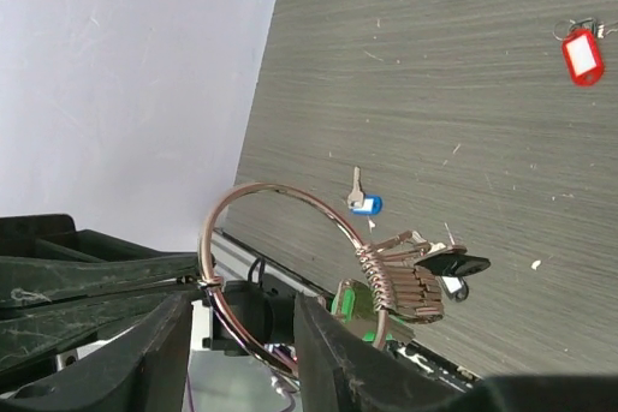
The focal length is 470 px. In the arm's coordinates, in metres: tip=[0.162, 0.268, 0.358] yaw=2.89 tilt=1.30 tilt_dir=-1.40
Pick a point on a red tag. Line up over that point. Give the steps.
Red tag: at (580, 47)
Where the gripper would land: (408, 314)
Gap right in the picture ≈ -0.004 m
Gap up in the picture ≈ 0.223 m
Picture right, in the arm's axes = (cos(yaw), sin(yaw)) = (cos(2.89), sin(2.89)) = (-0.969, 0.249)
Picture up, in the arm's axes = (-sin(yaw), cos(yaw)) = (-0.249, -0.969)
Move = gap right × picture right + gap up × picture up = -0.004 × (-0.969, 0.249) + 0.223 × (-0.249, -0.969) = (-0.052, -0.217) m
Goal = tip + move = (0.162, 0.268) + (-0.052, -0.217) = (0.110, 0.051) m
Length of the move = √((-0.052)² + (-0.217)²) = 0.223 m
Lined up before moving (within 0.02 m)? 0.223 ≥ 0.02, so no
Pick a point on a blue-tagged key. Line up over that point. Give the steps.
Blue-tagged key: at (370, 206)
Where the gripper would land: (408, 314)
Gap right in the picture ≈ -0.232 m
Gap up in the picture ≈ 0.147 m
Picture right, in the arm's axes = (cos(yaw), sin(yaw)) = (cos(2.89), sin(2.89)) = (-0.969, 0.249)
Picture up, in the arm's axes = (-sin(yaw), cos(yaw)) = (-0.249, -0.969)
Move = gap right × picture right + gap up × picture up = -0.232 × (-0.969, 0.249) + 0.147 × (-0.249, -0.969) = (0.188, -0.200) m
Goal = tip + move = (0.162, 0.268) + (0.188, -0.200) = (0.350, 0.068) m
Length of the move = √(0.188² + (-0.200)²) = 0.274 m
Lined up before moving (within 0.02 m)? 0.274 ≥ 0.02, so no
